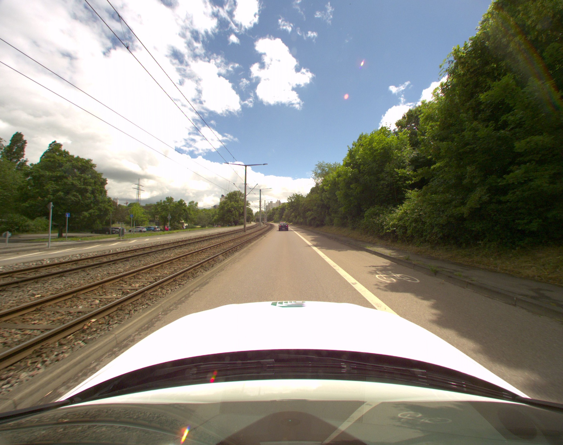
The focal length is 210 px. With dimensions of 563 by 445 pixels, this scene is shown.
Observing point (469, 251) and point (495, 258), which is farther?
point (469, 251)

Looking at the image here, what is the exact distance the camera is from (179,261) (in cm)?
891

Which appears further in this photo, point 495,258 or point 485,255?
point 485,255

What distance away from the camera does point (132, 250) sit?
11514mm

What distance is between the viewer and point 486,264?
614 cm

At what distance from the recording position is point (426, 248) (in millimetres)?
8973

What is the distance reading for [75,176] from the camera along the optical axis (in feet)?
97.3

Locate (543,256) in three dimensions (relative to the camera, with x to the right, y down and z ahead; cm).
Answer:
(641, 85, 523)

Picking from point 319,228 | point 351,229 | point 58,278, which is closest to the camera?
point 58,278

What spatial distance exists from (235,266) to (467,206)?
24.8 feet

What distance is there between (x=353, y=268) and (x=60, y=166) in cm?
3860

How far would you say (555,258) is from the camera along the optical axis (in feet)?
16.4

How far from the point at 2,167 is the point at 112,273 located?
4014 cm

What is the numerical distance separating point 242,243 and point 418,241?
36.8 ft

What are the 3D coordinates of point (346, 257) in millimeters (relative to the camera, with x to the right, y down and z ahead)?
(2642, 1538, 9133)

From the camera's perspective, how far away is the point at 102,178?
31019 millimetres

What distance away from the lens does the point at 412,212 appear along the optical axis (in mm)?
10384

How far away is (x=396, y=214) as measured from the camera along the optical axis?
11261 millimetres

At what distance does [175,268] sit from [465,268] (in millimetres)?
8999

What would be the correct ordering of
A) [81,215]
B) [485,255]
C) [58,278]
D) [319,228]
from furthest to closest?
[319,228], [81,215], [485,255], [58,278]

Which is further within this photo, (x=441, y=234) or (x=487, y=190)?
(x=441, y=234)

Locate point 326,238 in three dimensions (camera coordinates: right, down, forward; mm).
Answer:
(3967, 1589, 20247)

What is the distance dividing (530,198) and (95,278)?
39.0 ft
